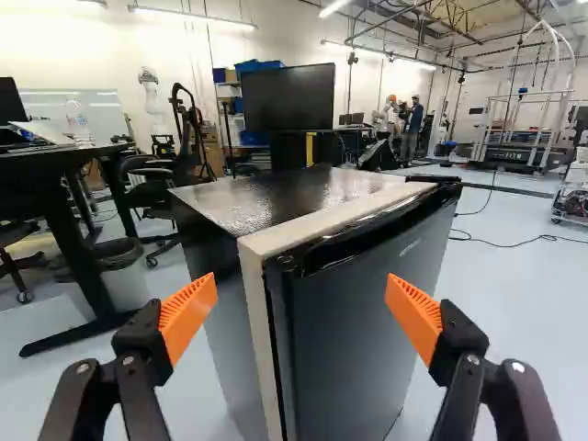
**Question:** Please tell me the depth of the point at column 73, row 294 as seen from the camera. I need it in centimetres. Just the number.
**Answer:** 101

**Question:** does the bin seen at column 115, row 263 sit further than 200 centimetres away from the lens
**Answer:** Nope.

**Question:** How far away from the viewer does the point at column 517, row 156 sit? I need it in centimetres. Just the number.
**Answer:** 447

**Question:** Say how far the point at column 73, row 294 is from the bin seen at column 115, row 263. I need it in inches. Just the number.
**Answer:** 9

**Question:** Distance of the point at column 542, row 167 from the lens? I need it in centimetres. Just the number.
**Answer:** 411

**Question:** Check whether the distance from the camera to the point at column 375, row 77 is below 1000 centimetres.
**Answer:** Yep.

